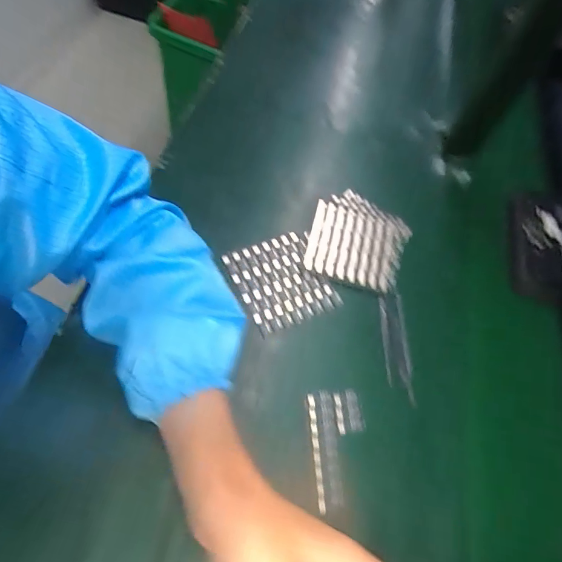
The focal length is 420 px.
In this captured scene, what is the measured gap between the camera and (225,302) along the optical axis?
329 mm

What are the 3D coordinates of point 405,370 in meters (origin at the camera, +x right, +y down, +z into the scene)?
(0.124, 0.089, 0.424)

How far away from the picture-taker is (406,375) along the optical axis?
1.381 feet

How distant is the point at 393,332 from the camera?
439 mm

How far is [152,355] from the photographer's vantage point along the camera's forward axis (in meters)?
0.275

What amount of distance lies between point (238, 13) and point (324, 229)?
91.4 centimetres

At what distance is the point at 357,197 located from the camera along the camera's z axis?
525 millimetres

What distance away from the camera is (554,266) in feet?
1.656

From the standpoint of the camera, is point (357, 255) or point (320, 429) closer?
point (320, 429)

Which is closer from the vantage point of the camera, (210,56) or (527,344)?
(527,344)

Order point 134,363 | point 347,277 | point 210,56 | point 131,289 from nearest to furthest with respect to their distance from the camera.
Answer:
point 134,363
point 131,289
point 347,277
point 210,56

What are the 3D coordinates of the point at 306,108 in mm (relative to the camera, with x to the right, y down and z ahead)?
(40, -270, 663)

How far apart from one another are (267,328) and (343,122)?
37.7cm

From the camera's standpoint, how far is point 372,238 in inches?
19.49

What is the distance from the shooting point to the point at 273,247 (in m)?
0.473

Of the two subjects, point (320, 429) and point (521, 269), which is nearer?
point (320, 429)

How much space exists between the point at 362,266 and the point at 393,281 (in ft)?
0.124

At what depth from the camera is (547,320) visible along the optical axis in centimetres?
48.8

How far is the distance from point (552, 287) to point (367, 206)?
23.6cm

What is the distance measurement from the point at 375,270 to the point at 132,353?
0.287m

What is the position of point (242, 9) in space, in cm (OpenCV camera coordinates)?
(-10.1, -71.2, 111.6)

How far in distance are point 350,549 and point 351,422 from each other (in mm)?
152

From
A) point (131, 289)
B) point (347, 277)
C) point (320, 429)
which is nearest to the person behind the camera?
point (131, 289)
